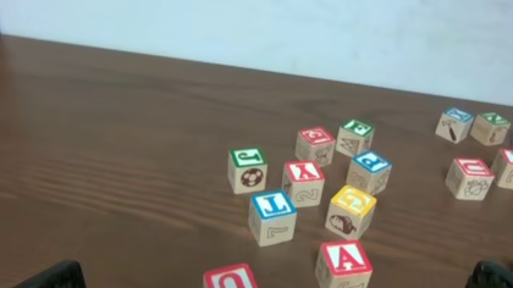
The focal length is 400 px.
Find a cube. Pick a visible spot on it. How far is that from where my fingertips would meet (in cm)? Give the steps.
Where the fingertips would meet: at (270, 283), depth: about 9.5 cm
Cube: at (272, 209), depth: about 31.3 cm
Forward = object depth - fingertip depth = 31.3 - 9.5 = 21.8 cm
Right of the fingertips: about 0.0 cm
Down from the fingertips: about 1.8 cm
Straight-line distance = sqrt(forward^2 + right^2 + down^2) = sqrt(21.8^2 + 0.0^2 + 1.8^2) = 21.9 cm
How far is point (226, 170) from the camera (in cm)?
40.0
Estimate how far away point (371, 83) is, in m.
0.610
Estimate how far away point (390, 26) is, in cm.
56.1
